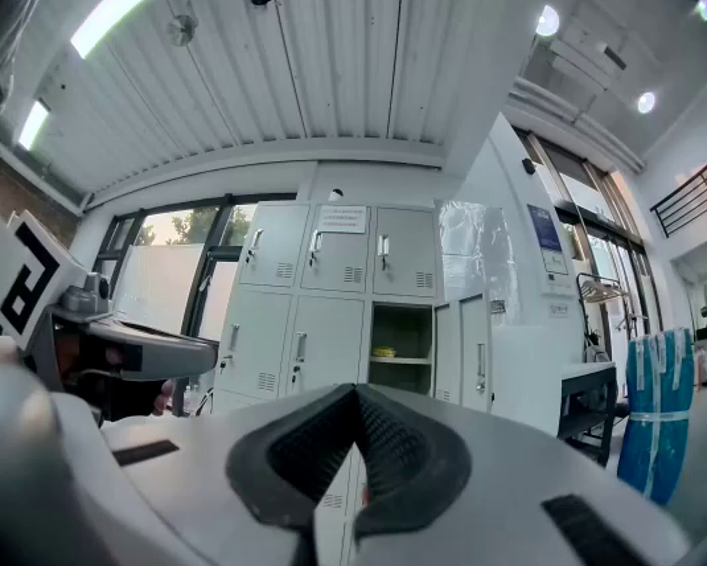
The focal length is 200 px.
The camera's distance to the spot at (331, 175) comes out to 1.53 m.
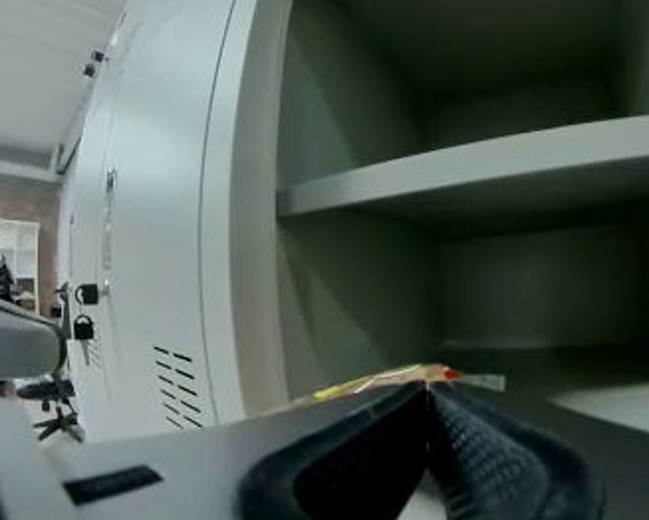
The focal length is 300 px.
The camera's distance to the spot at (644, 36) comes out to 0.13 m.
